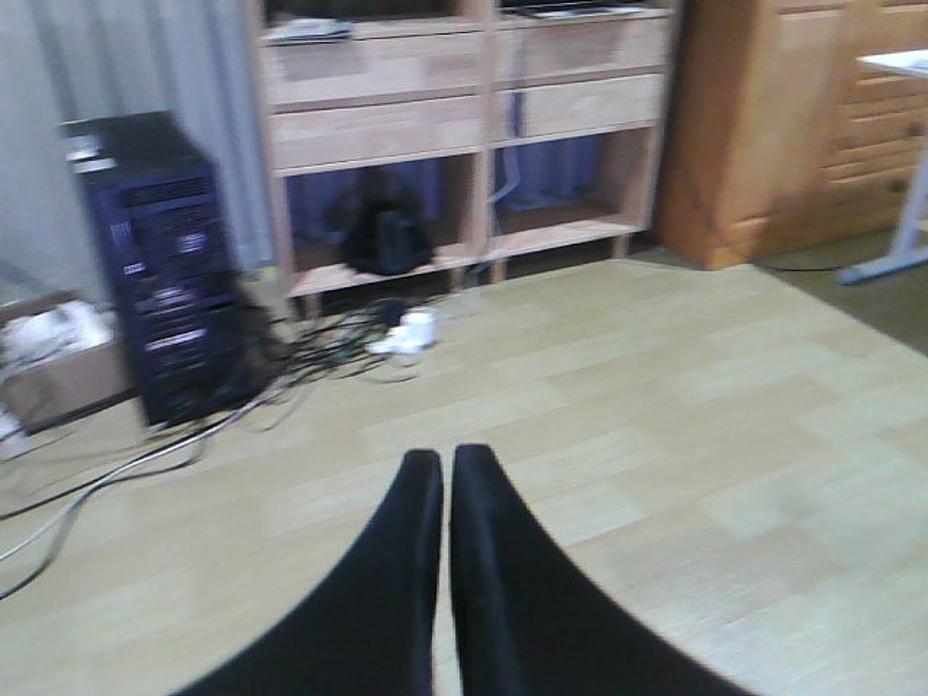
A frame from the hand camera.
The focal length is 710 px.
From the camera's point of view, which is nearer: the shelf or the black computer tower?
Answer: The black computer tower.
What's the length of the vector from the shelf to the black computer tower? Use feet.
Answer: Roughly 2 ft.
